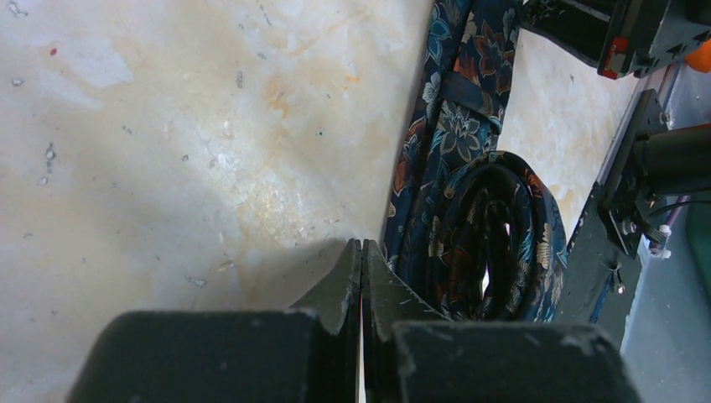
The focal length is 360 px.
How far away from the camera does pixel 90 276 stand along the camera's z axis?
0.100 m

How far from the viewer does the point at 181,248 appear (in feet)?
0.376

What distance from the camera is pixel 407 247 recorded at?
159 millimetres

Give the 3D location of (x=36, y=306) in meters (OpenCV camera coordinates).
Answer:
(-0.085, 0.027, 0.093)

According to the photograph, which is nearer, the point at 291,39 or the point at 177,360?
the point at 177,360

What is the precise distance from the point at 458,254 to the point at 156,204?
11.5 centimetres

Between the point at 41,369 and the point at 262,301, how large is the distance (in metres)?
0.060

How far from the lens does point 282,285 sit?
13.5cm

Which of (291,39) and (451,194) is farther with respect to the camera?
(451,194)

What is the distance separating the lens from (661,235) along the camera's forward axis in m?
0.363

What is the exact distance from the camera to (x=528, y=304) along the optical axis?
0.121m

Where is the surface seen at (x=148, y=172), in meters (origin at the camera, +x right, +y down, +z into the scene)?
(-0.065, -0.009, 0.110)

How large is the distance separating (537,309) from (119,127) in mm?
144

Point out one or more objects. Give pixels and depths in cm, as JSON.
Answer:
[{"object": "loose coil", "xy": [495, 243], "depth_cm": 14.3}]

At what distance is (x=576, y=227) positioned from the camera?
282mm

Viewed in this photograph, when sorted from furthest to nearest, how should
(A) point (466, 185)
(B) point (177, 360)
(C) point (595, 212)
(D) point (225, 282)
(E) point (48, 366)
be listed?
(C) point (595, 212) → (A) point (466, 185) → (D) point (225, 282) → (E) point (48, 366) → (B) point (177, 360)

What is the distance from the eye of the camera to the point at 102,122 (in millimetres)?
104

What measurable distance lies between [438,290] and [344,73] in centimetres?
10.2
